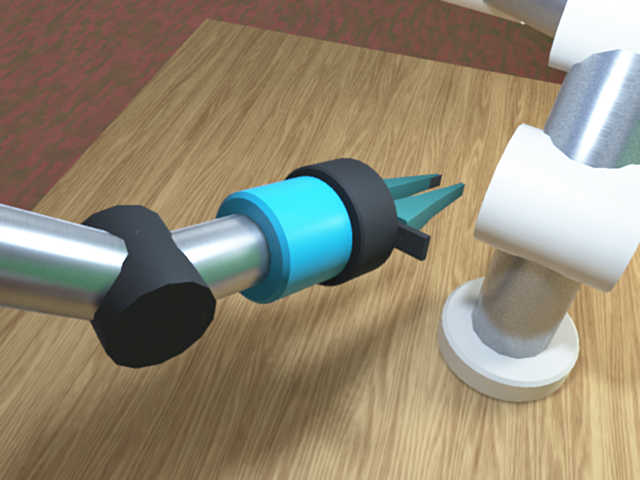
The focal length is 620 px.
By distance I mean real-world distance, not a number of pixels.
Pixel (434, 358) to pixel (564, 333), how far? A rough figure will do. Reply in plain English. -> Close to 13 centimeters.
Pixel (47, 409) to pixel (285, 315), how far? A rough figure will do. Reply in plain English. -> Close to 25 centimeters.
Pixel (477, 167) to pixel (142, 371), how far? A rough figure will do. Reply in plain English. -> Close to 52 centimeters.
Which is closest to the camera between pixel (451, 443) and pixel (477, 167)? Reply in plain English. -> Going with pixel (451, 443).
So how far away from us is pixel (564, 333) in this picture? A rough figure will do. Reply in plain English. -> Maybe 63 centimeters.
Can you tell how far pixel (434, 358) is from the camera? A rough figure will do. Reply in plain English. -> Estimated at 64 centimeters.
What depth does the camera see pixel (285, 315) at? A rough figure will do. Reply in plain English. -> About 67 centimeters from the camera.
